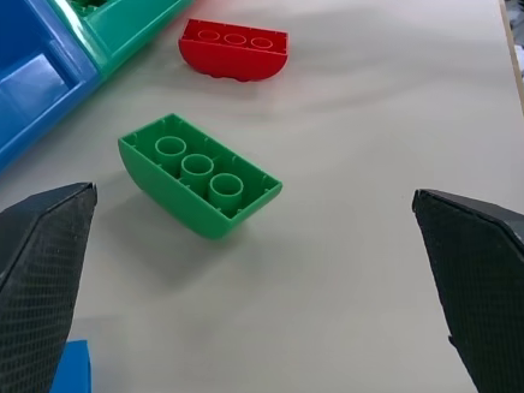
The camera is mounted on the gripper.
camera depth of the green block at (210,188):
17.8 centimetres
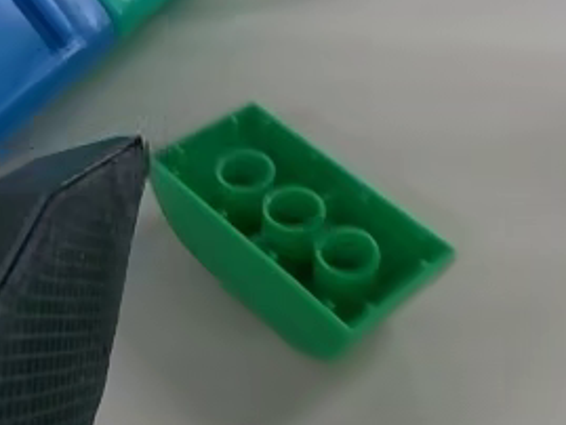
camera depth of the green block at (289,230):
16.6 centimetres
